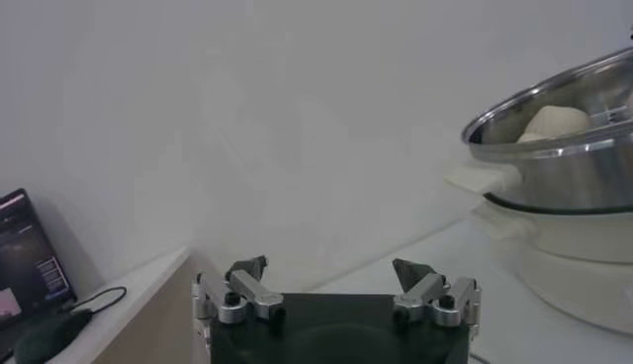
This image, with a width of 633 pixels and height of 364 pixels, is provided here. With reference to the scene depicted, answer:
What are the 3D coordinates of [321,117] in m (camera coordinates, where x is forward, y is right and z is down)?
(0.622, 0.007, -0.126)

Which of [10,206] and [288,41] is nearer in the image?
[288,41]

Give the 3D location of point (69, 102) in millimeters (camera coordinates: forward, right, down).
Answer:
(632, -487, -159)

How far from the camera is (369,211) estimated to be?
0.658 m

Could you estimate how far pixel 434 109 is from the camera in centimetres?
61.2

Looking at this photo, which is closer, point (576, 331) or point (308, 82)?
point (576, 331)

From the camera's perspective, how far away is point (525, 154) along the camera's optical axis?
300 mm

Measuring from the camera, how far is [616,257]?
0.285m

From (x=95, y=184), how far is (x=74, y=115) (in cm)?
14.1

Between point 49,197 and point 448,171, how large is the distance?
82.1 cm

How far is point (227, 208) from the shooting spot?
66.6cm

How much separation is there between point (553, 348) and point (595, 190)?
0.186m

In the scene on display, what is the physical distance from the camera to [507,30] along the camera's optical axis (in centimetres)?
57.0

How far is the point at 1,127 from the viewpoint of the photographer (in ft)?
2.120

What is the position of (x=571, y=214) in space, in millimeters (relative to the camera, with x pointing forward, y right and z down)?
(288, 226, 27)

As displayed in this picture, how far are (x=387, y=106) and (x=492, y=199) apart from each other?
0.297 metres

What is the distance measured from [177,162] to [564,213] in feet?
2.041

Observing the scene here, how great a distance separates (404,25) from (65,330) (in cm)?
70.6

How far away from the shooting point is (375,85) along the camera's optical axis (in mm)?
607

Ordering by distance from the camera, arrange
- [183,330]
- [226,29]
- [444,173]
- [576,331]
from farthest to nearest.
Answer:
1. [183,330]
2. [444,173]
3. [226,29]
4. [576,331]

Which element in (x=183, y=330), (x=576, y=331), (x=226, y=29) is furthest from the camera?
(x=183, y=330)

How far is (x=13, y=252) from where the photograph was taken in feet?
2.126
